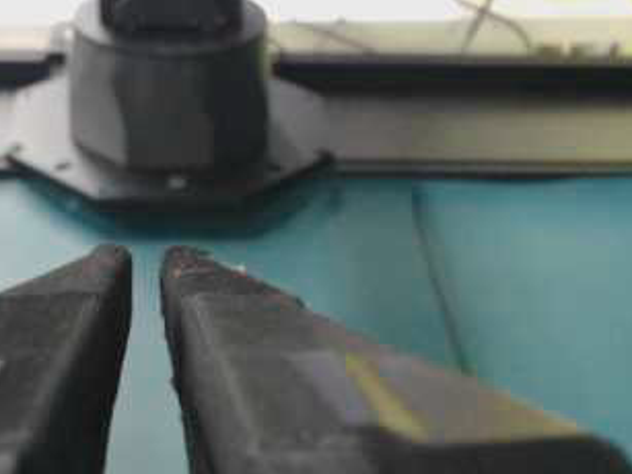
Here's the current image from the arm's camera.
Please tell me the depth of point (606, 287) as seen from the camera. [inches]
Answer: 26.2 inches
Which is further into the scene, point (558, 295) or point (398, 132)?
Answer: point (398, 132)
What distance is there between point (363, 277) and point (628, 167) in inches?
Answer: 7.8 inches
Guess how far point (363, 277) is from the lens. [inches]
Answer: 25.8 inches
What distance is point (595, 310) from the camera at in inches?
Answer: 25.5 inches
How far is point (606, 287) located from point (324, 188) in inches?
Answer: 6.2 inches
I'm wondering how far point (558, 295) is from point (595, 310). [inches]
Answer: 0.8 inches
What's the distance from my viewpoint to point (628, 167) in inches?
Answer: 30.4 inches
